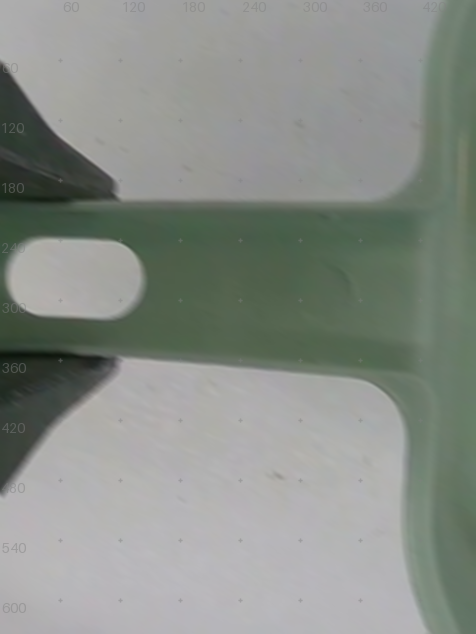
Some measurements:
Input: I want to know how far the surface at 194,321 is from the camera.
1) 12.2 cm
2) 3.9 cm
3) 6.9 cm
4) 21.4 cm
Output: 1)
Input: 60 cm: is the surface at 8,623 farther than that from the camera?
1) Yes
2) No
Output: 2)
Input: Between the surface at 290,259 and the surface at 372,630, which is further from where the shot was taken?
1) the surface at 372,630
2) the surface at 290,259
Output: 1)
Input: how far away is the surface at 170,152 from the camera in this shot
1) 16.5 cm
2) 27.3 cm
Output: 2)
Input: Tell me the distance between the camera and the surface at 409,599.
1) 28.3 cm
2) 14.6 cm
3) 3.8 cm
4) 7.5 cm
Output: 1)
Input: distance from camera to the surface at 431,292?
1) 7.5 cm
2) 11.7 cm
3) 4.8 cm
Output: 2)
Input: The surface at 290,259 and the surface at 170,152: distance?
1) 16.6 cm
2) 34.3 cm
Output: 1)
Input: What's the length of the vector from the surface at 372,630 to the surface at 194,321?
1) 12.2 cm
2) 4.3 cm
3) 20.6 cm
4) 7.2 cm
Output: 3)
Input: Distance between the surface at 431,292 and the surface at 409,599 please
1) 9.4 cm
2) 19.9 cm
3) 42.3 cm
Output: 2)
